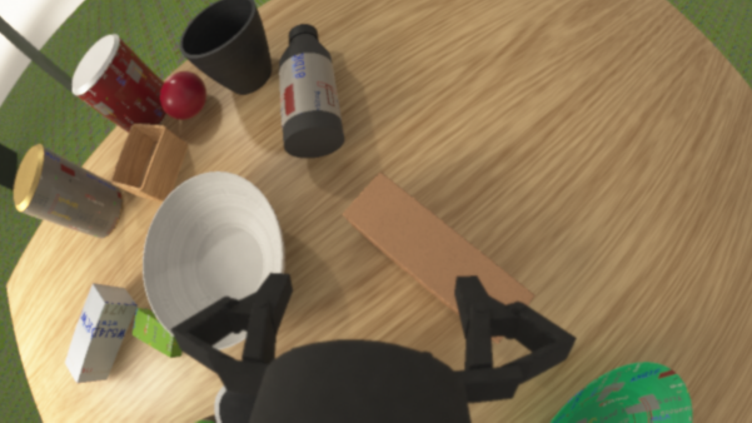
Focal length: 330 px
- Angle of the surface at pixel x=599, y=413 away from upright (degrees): 90 deg
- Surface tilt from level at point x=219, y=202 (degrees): 44 deg
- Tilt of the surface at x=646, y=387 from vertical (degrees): 42 deg
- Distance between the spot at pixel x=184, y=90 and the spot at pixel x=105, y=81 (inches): 3 inches
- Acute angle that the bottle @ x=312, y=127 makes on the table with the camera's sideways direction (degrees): 78 deg
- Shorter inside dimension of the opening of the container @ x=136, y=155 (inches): 2 inches
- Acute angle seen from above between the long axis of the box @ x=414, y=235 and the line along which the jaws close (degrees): 41 deg
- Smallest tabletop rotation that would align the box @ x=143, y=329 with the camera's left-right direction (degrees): 13 deg
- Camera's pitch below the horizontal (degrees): 73 deg
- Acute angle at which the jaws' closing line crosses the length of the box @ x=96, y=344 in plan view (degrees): 58 deg
